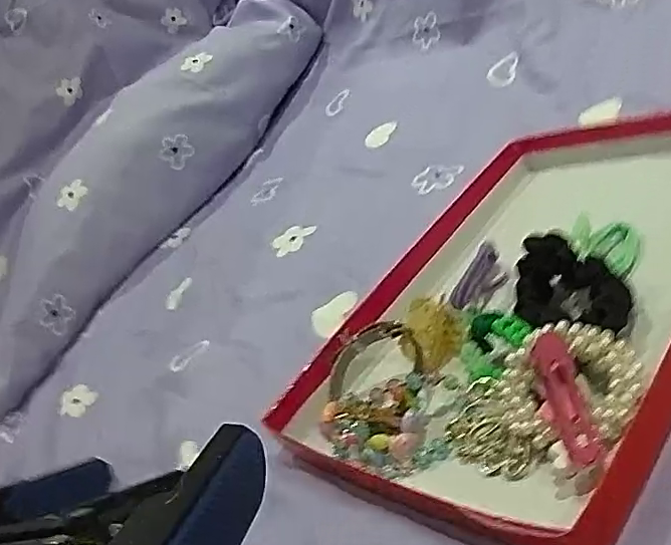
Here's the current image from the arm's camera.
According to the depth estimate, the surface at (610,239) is 31.3cm from the camera.
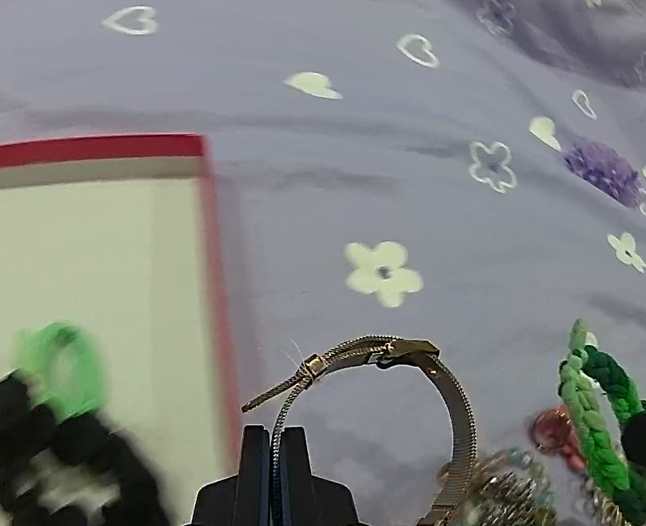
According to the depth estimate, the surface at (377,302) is 25.2cm from the camera.
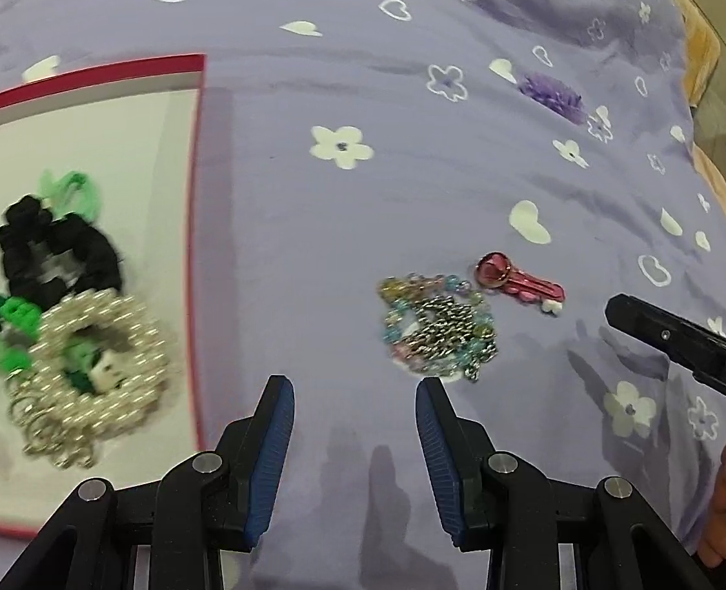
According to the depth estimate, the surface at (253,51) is 27.4cm from the camera.
